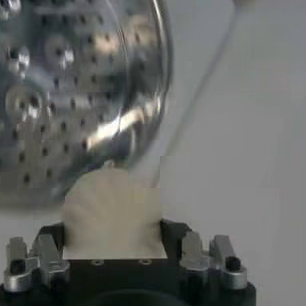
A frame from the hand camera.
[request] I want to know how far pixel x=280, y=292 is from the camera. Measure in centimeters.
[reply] 34.2 centimeters from the camera.
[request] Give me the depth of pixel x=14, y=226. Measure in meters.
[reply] Roughly 0.443 meters from the viewpoint.
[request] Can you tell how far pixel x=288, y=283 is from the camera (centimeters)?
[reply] Looks like 34.4 centimeters.
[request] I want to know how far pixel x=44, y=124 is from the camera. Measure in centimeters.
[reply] Maybe 33.2 centimeters.
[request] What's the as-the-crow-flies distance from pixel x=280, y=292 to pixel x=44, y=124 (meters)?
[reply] Approximately 0.288 meters.
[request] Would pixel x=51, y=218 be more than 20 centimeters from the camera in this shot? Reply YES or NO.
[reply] YES
